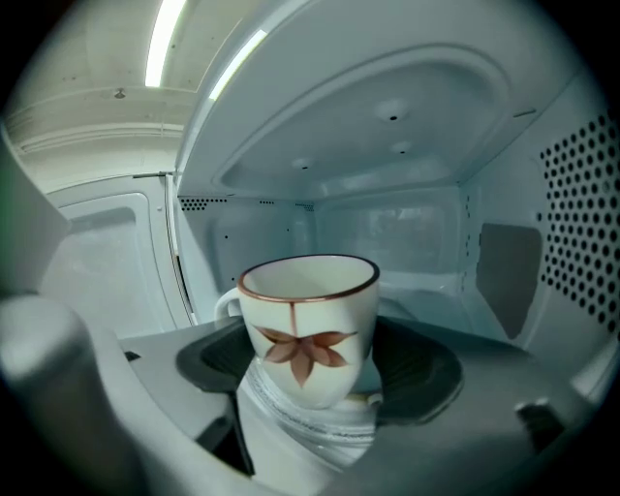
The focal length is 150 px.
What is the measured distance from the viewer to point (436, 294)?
18.9 cm

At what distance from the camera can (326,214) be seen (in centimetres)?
31.3

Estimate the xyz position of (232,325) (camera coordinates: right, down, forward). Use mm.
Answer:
(-41, 42, 67)

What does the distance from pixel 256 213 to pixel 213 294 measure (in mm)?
136

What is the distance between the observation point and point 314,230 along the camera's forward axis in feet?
1.082

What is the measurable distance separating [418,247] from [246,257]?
285mm

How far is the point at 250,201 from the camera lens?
0.209m

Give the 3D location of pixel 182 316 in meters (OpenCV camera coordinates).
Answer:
(-0.157, 0.087, 0.136)

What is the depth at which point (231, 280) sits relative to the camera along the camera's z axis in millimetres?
203

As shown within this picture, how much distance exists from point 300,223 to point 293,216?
0.082ft

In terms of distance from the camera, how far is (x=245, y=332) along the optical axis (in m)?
0.068

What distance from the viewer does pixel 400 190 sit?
214 millimetres

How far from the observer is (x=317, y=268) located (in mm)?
95

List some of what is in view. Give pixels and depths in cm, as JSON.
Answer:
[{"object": "cream cup", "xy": [308, 325], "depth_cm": 4.8}]

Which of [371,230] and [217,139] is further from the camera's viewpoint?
[371,230]

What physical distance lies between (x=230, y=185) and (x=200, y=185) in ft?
0.111

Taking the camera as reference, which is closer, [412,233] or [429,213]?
[429,213]

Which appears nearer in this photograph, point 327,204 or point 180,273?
point 180,273
